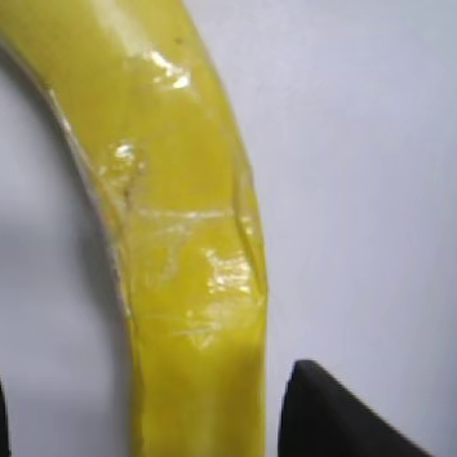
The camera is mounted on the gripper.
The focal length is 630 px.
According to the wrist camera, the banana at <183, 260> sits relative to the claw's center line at 28mm up.
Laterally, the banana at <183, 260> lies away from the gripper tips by 7mm right.
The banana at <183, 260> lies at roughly 120mm from the camera.
